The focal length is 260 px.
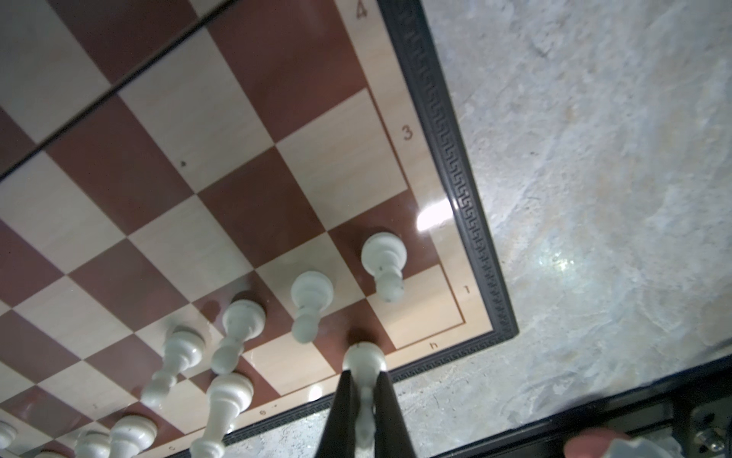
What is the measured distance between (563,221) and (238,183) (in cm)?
12.9

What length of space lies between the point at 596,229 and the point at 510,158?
0.175 ft

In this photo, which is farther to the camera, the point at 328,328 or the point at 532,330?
the point at 532,330

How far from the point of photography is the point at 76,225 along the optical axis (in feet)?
0.28

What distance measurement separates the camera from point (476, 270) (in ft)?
0.33

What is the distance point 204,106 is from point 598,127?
0.439 ft

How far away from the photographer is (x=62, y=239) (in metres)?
0.09

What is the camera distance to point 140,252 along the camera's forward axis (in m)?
0.09

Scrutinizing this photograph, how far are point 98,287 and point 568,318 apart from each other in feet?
0.69

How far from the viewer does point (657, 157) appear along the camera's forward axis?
103mm

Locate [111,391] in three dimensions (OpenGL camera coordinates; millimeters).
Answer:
(-121, -72, -117)

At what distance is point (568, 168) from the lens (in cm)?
10.3

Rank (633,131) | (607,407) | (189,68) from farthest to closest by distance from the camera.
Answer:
(607,407), (633,131), (189,68)

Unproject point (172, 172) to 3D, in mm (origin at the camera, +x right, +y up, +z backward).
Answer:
(-61, 16, -80)

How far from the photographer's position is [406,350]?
0.12m

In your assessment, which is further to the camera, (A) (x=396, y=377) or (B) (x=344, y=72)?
(A) (x=396, y=377)

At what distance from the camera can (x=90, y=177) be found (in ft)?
0.26
